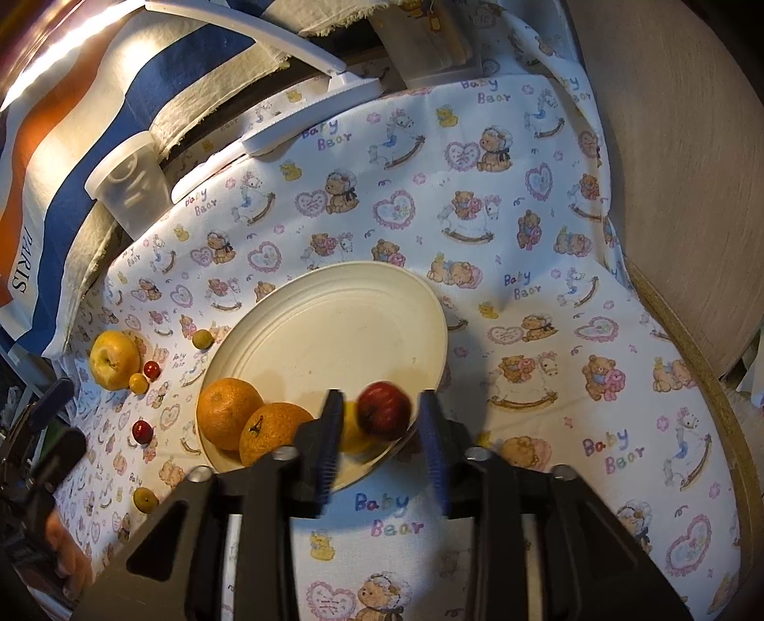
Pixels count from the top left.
When the red fruit seen at (x=383, y=404) is pulled away from the small orange fruit seen at (x=227, y=401), which side of the red fruit seen at (x=383, y=404) goes last, right or left? Return JSON.
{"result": "left"}
Camera's view: is rightward or leftward the way to push the small yellow fruit seen at (x=139, y=384) so it ends up touching the red fruit seen at (x=383, y=404)? Return JSON.
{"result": "rightward"}
Sorting detections by x descending, would the small yellow fruit seen at (x=139, y=384) come before or after an object sitting exactly at the image centre? Return JSON.
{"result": "after"}
